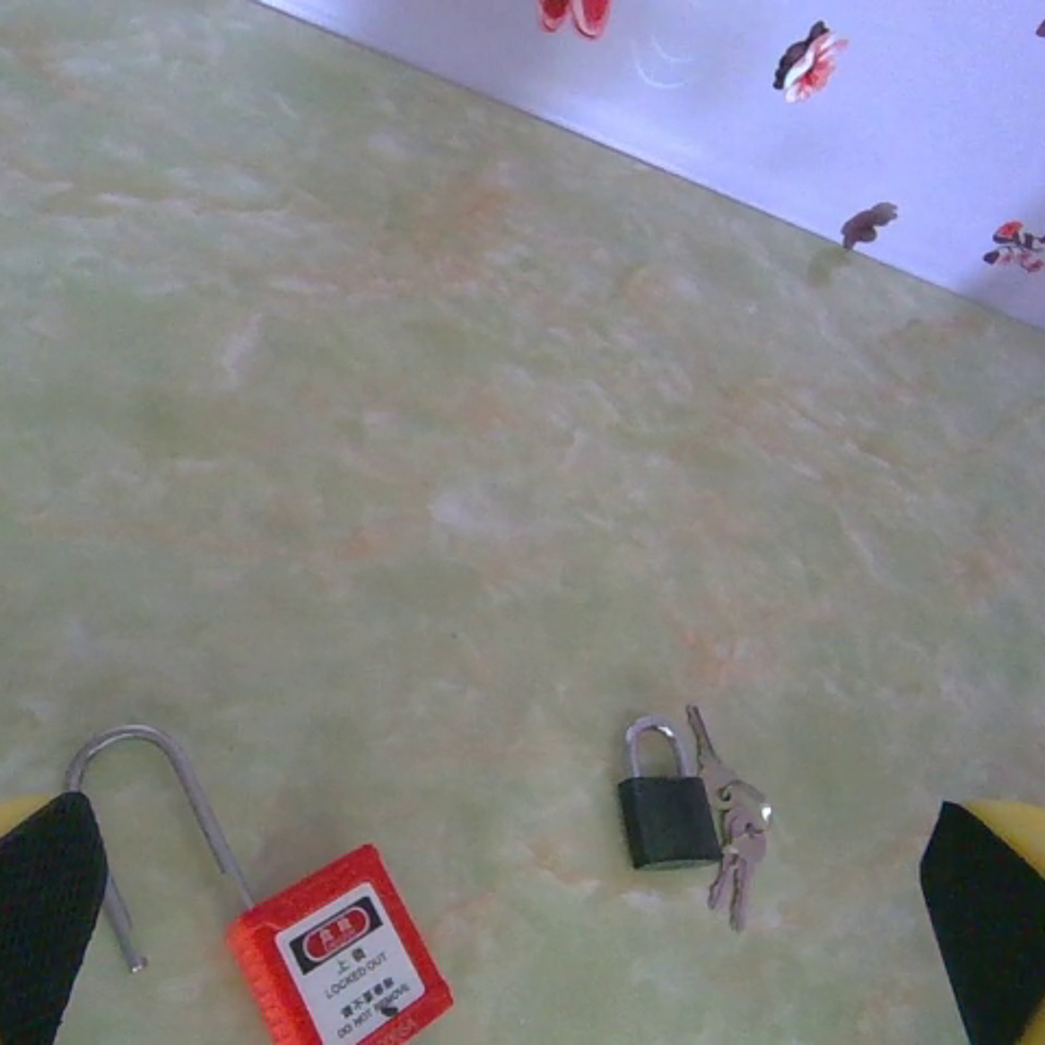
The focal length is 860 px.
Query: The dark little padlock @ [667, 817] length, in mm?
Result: At its longest, the dark little padlock @ [667, 817] measures roughly 55 millimetres.
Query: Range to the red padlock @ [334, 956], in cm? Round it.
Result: The red padlock @ [334, 956] is at a depth of 20 centimetres.
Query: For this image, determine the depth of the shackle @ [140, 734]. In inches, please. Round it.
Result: In this image, the depth of the shackle @ [140, 734] is roughly 9 inches.
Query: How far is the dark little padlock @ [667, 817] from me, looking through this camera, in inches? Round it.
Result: The camera sees the dark little padlock @ [667, 817] at a depth of 11 inches.
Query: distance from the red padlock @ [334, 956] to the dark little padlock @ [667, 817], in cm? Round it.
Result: Going straight from the red padlock @ [334, 956] to the dark little padlock @ [667, 817] covers 12 centimetres.
